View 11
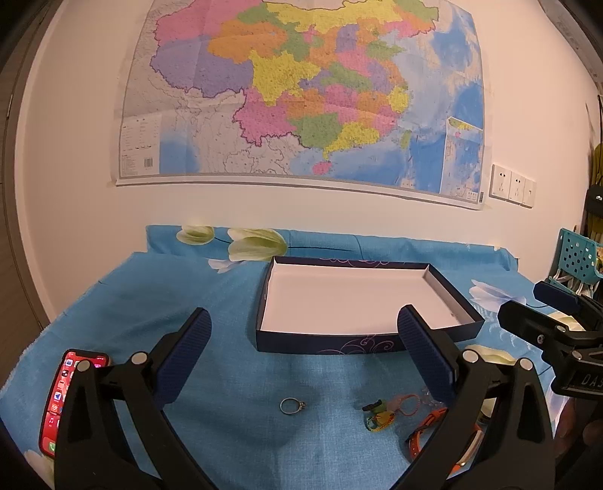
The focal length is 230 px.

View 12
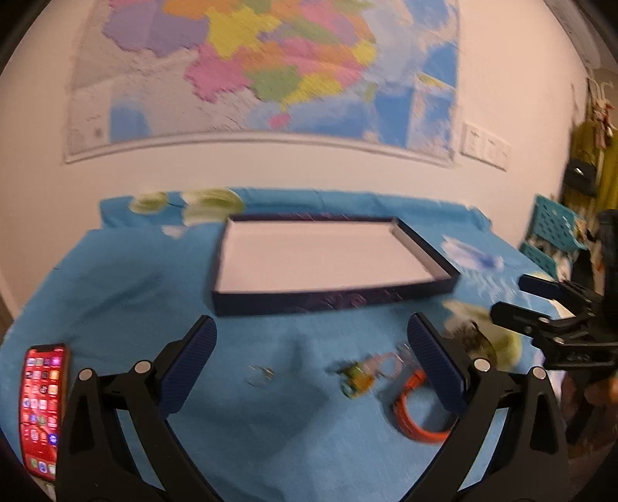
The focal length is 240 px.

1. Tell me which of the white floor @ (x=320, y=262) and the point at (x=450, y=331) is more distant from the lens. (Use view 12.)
That would be the white floor @ (x=320, y=262).
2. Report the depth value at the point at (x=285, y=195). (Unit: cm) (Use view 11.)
Estimated at 45.4 centimeters.
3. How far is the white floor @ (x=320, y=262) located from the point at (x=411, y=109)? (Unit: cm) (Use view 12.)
~38.9 centimeters
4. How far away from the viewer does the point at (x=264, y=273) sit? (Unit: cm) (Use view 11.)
Estimated at 38.0 centimeters.
